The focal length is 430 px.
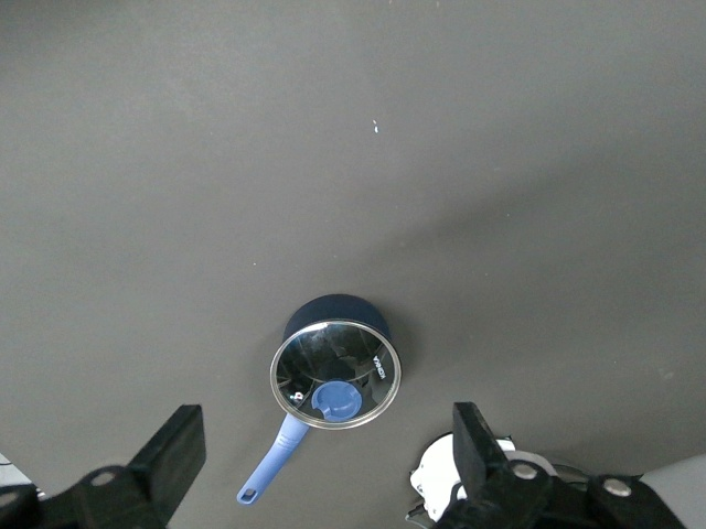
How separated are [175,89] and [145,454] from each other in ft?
1.60

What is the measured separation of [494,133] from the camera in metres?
0.53

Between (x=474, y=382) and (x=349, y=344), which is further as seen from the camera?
(x=474, y=382)

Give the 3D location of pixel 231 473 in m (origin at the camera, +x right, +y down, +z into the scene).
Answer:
(-0.216, 0.351, 0.729)

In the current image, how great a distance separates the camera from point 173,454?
126 millimetres

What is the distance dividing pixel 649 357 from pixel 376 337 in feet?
1.50

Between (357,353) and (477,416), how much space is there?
0.43 meters

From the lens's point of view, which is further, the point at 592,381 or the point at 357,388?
the point at 592,381

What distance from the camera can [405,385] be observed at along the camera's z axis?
0.67 meters

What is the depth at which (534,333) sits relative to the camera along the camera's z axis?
0.65 meters

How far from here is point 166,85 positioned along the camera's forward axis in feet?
1.63

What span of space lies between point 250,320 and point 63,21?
41.5cm

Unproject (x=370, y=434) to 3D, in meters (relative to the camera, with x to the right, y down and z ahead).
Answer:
(0.022, 0.276, 0.709)

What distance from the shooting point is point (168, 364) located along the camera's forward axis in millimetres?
641

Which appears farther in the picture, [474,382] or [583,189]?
[474,382]

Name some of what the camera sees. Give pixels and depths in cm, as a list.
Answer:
- saucepan (335, 374): 54.7 cm

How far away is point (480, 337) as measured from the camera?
2.120 feet

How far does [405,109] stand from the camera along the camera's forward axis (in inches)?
20.39
